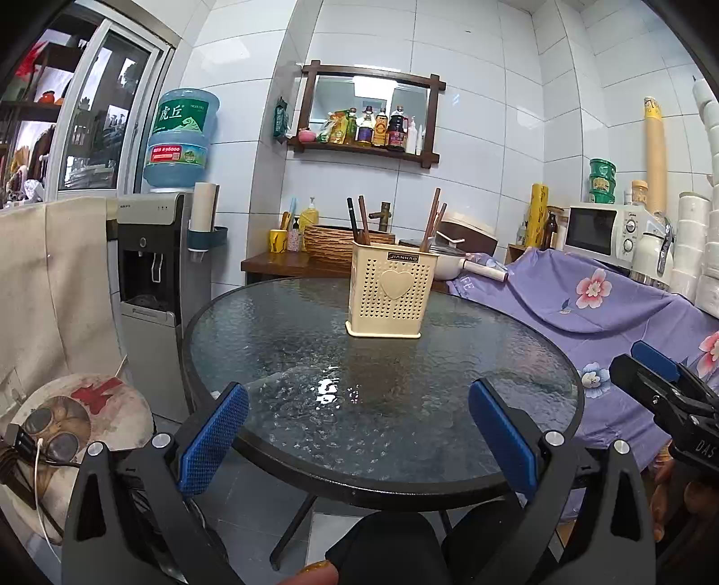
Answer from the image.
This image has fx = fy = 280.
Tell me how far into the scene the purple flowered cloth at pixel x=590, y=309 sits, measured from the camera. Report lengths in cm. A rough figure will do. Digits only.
69
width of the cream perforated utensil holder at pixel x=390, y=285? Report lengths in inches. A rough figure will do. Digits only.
5
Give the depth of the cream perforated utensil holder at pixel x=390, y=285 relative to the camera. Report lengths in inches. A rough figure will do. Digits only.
18
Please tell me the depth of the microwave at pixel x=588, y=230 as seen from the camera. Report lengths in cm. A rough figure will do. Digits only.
85
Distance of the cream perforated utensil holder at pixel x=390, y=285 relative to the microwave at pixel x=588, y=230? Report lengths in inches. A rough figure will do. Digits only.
41
